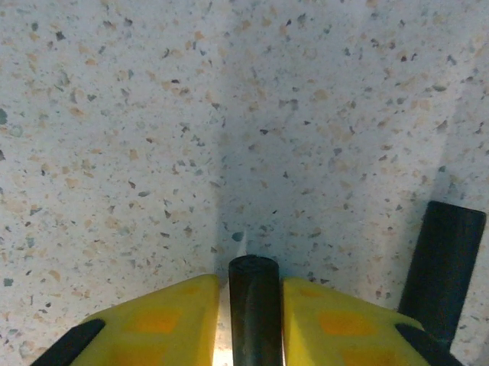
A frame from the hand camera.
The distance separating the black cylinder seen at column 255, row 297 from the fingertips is 1.0 centimeters.
